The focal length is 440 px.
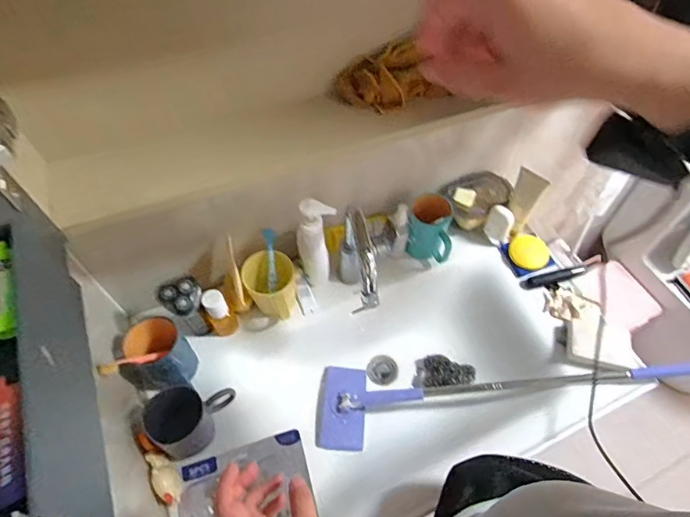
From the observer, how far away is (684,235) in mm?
1268

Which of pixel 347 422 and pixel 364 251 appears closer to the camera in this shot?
pixel 364 251

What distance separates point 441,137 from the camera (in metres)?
0.986

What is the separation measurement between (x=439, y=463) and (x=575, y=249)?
35.18 inches

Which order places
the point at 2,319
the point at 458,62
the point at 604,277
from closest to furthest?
the point at 458,62, the point at 2,319, the point at 604,277

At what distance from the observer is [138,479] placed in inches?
24.40

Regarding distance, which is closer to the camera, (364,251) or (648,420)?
(364,251)

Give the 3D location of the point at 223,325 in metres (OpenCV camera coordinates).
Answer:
(-0.206, 0.115, 0.789)

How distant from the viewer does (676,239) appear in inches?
51.08

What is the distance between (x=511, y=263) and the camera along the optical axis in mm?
886

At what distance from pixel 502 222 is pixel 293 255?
412 mm

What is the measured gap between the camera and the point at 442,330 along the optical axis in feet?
3.018

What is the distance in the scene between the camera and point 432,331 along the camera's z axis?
92.6 centimetres

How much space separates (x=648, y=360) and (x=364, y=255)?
1.224 metres

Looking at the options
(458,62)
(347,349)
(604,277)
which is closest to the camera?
(458,62)

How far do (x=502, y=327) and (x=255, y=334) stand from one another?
0.482m

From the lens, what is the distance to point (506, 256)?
0.892m

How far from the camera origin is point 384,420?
2.707 feet

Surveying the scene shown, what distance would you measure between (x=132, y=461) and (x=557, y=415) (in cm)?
63.3

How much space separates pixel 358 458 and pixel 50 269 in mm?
606

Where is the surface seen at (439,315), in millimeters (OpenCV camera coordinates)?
(201, 120, 925)

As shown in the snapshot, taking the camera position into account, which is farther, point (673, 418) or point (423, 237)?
point (673, 418)

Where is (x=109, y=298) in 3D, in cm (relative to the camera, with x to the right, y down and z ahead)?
(-37.9, 6.5, 76.0)
